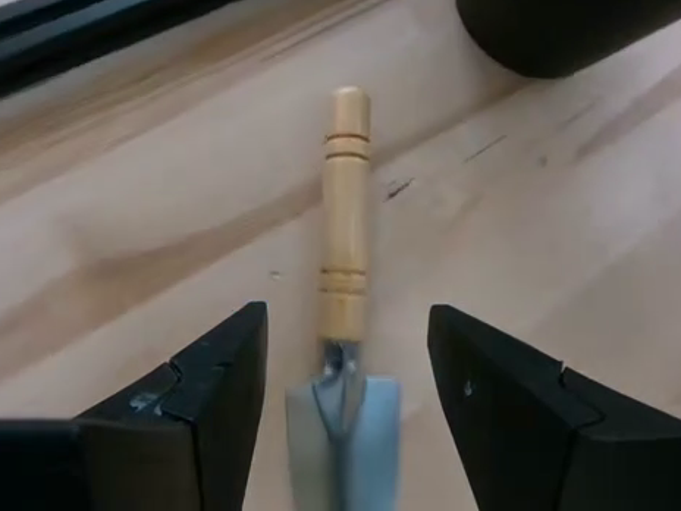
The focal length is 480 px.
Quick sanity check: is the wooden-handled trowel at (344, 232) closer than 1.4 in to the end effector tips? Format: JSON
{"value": false}
